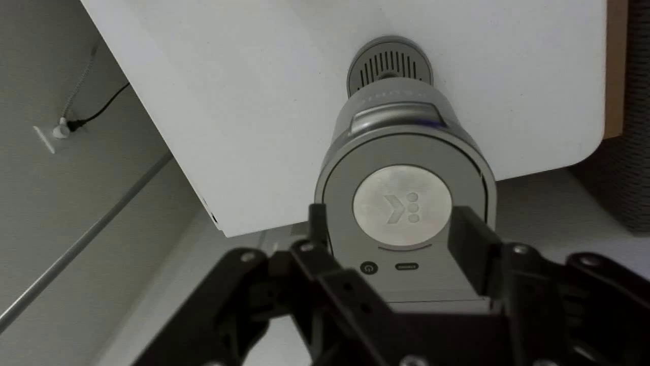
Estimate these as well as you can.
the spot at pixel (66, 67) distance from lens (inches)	36.2
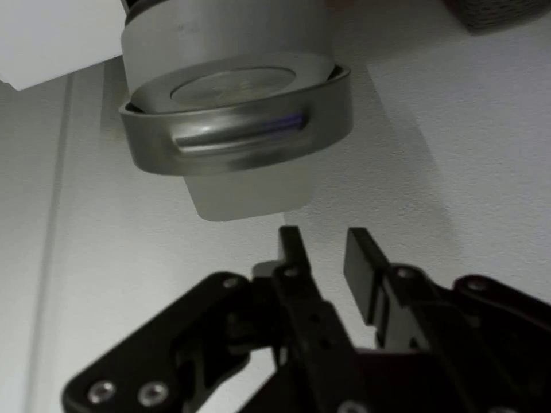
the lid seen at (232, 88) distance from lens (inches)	7.5
